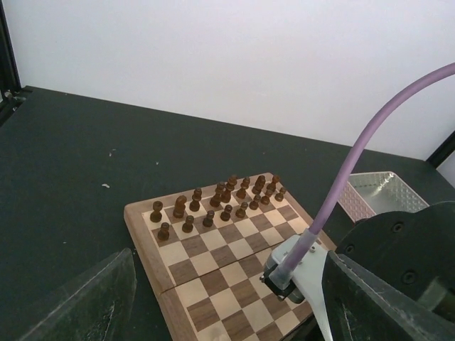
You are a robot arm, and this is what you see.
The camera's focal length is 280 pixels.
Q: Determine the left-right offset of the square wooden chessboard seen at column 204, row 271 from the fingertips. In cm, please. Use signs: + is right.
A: -3.5
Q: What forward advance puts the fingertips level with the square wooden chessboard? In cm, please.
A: 19.9
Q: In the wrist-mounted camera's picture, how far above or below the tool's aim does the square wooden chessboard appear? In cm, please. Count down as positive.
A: 20.2
